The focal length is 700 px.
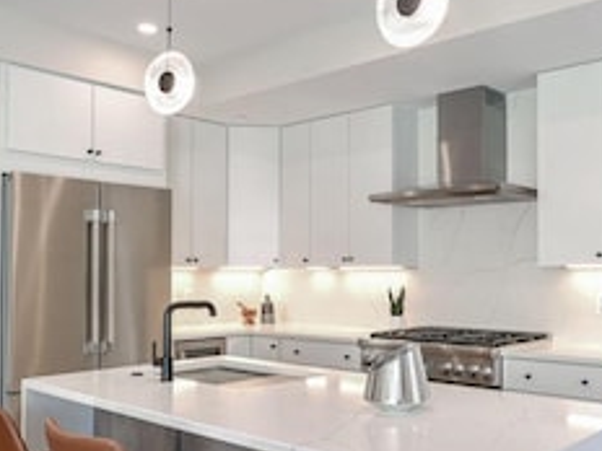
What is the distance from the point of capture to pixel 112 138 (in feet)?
15.1

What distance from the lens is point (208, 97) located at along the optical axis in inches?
193

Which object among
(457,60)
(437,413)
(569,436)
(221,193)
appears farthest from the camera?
(221,193)

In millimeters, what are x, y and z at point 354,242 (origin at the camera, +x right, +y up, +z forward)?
(400, -127, 4831)

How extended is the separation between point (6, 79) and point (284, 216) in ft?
6.82

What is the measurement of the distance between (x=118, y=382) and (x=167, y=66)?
1.24 metres

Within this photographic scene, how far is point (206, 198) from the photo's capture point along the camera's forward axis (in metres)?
5.19

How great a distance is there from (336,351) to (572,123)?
2.10 metres

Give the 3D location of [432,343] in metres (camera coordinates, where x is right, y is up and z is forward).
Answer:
(0.78, -0.69, 3.96)

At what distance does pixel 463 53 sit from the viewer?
359 centimetres

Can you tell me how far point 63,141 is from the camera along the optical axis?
4362 mm

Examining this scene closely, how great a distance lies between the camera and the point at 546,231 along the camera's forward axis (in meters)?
3.76

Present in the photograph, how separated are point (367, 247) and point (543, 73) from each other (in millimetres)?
1642

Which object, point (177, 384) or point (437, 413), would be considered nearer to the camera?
point (437, 413)

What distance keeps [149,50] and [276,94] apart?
33.8 inches

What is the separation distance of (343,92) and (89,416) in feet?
8.27

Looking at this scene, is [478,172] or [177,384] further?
[478,172]

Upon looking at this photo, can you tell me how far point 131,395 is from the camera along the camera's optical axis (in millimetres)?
2312

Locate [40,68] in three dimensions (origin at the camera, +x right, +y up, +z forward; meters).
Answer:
(-1.43, 0.87, 4.24)

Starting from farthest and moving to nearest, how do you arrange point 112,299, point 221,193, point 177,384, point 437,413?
1. point 221,193
2. point 112,299
3. point 177,384
4. point 437,413

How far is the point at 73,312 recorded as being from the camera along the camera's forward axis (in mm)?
4265

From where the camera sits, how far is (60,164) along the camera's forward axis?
172 inches
